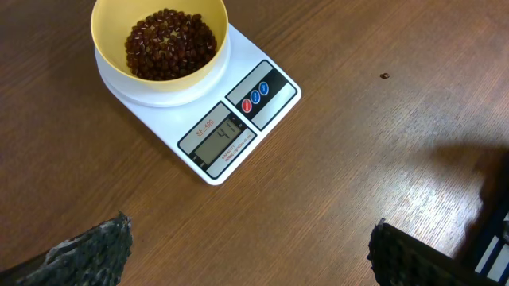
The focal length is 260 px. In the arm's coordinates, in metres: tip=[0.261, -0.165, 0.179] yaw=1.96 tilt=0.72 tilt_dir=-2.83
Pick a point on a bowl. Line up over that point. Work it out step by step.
Bowl: at (117, 14)
Going straight down, the gripper lands at: (241, 219)
Error right in the picture ~ -0.125 m
Error up in the picture ~ 0.191 m
Picture right, in the arm's axes = (cos(yaw), sin(yaw)) = (cos(1.96), sin(1.96)) = (-0.379, 0.925)
Picture up, in the arm's axes = (-sin(yaw), cos(yaw)) = (-0.925, -0.379)
Move = error right * picture right + error up * picture up = -0.125 * (-0.379, 0.925) + 0.191 * (-0.925, -0.379) = (-0.129, -0.188) m
New position = tip + move = (0.261, -0.165) + (-0.129, -0.188) = (0.132, -0.353) m
Distance to move = sqrt((-0.129)**2 + (-0.188)**2) = 0.228 m
Lined up before the move (within 0.02 m)? 0.228 >= 0.02, so no
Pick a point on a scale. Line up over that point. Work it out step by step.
Scale: at (219, 115)
Going straight down, the gripper lands at: (241, 219)
Error right in the picture ~ -0.027 m
Error up in the picture ~ 0.109 m
Picture right, in the arm's axes = (cos(yaw), sin(yaw)) = (cos(1.96), sin(1.96)) = (-0.379, 0.925)
Picture up, in the arm's axes = (-sin(yaw), cos(yaw)) = (-0.925, -0.379)
Move = error right * picture right + error up * picture up = -0.027 * (-0.379, 0.925) + 0.109 * (-0.925, -0.379) = (-0.091, -0.066) m
New position = tip + move = (0.261, -0.165) + (-0.091, -0.066) = (0.170, -0.231) m
Distance to move = sqrt((-0.091)**2 + (-0.066)**2) = 0.112 m
Lined up before the move (within 0.02 m)? 0.112 >= 0.02, so no
